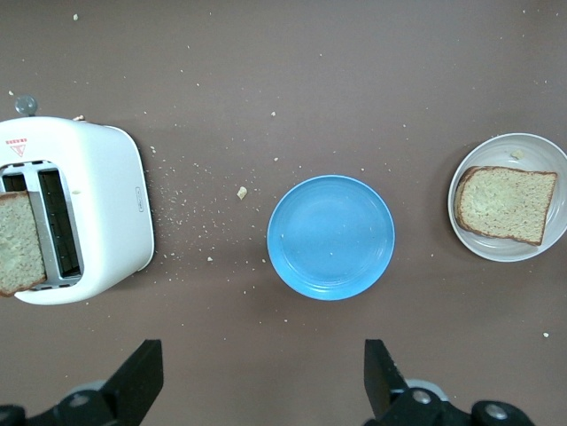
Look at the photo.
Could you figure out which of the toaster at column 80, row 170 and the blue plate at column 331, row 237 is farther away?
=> the blue plate
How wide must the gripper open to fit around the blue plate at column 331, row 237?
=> about 19.8 cm
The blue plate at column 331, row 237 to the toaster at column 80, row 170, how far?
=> about 35.7 cm
